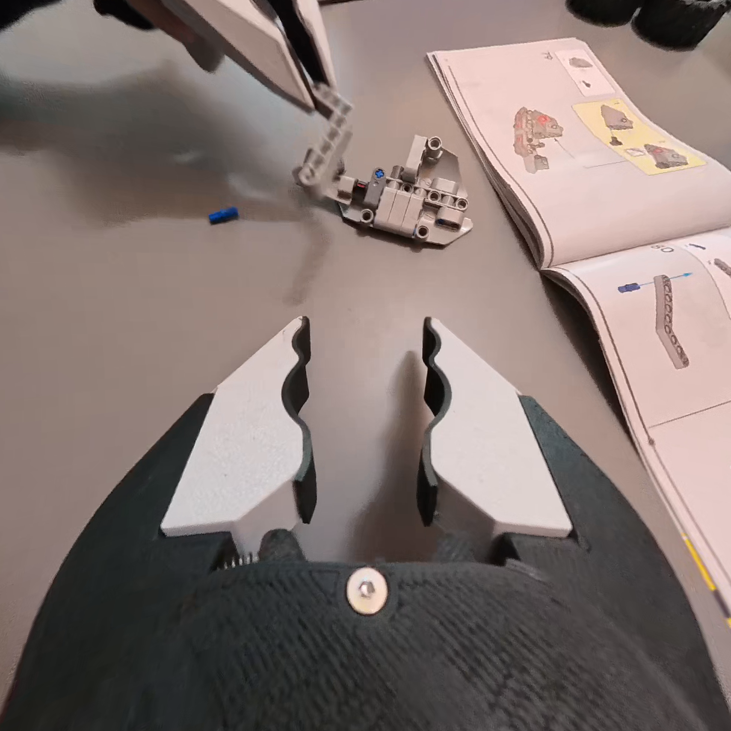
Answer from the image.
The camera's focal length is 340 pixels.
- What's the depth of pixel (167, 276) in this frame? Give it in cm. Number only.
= 17.9
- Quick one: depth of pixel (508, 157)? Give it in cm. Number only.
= 20.9
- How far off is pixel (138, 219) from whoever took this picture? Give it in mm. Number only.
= 190
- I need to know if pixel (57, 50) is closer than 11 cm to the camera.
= no
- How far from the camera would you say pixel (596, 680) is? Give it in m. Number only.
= 0.044
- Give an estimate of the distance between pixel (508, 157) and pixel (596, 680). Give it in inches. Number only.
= 9.6
